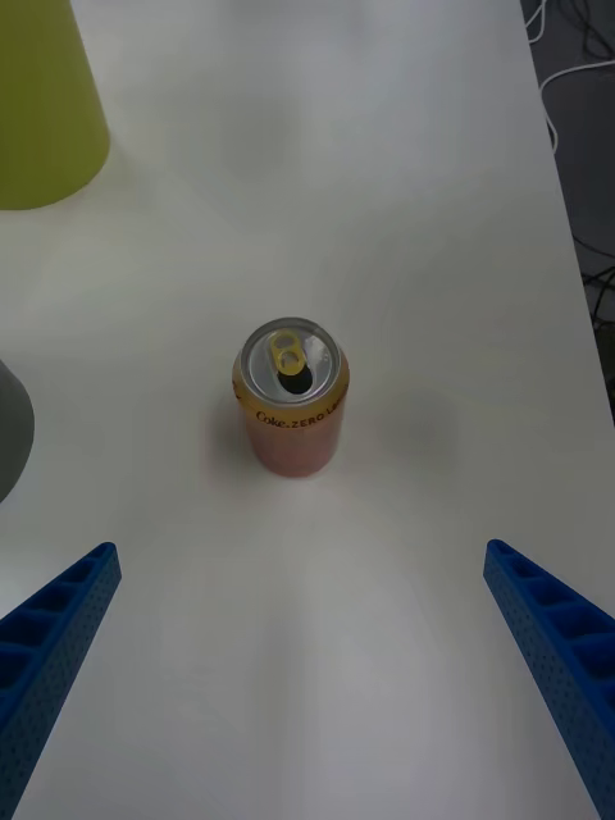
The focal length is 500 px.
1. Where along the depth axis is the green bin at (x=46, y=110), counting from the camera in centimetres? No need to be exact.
about 42 cm
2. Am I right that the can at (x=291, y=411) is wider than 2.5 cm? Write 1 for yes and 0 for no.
1
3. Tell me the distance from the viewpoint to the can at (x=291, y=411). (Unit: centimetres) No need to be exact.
about 26 cm
